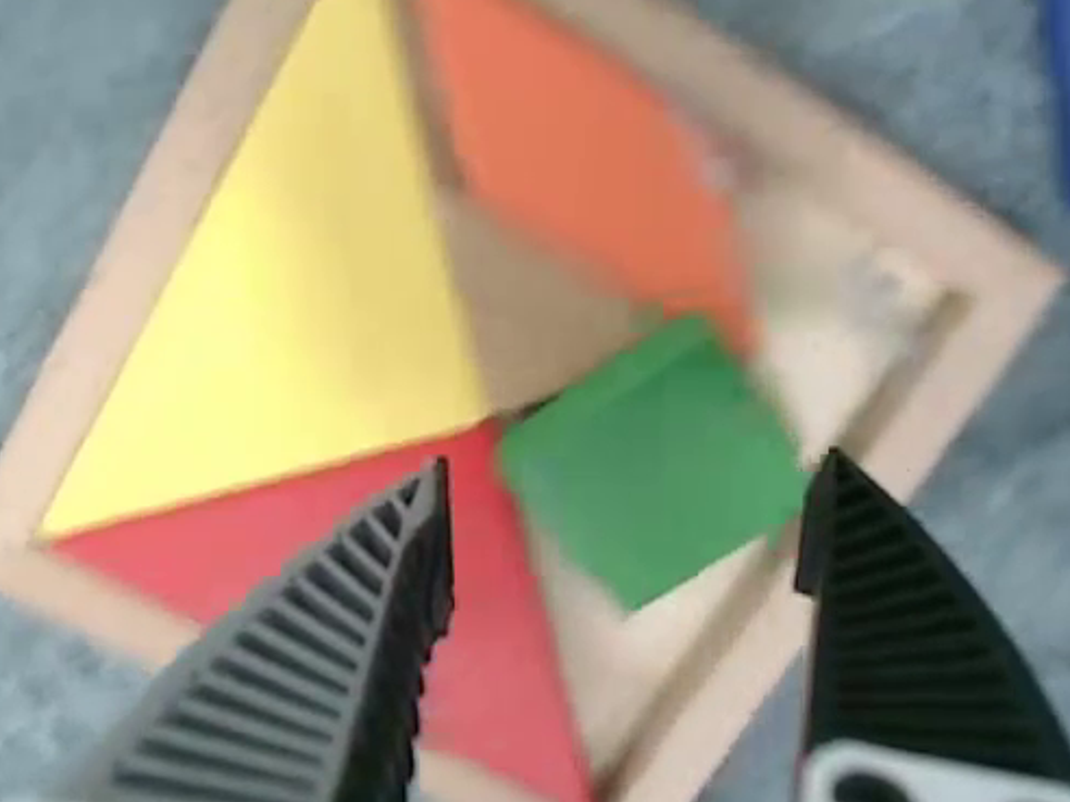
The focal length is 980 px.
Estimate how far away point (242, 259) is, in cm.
13.9
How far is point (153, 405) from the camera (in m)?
0.144
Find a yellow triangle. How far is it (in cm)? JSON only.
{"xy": [288, 279], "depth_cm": 14.0}
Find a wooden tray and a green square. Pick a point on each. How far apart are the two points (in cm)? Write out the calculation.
Wooden tray: at (164, 224), depth: about 13.7 cm
Green square: at (651, 455), depth: about 14.3 cm
Gap across the image: about 7.6 cm
Depth gap = 14.3 - 13.7 = 0.6 cm
Total distance = sqrt(gap across the image^2 + depth gap^2) = sqrt(7.6^2 + 0.6^2) = 7.6 cm
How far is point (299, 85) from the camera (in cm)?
13.4
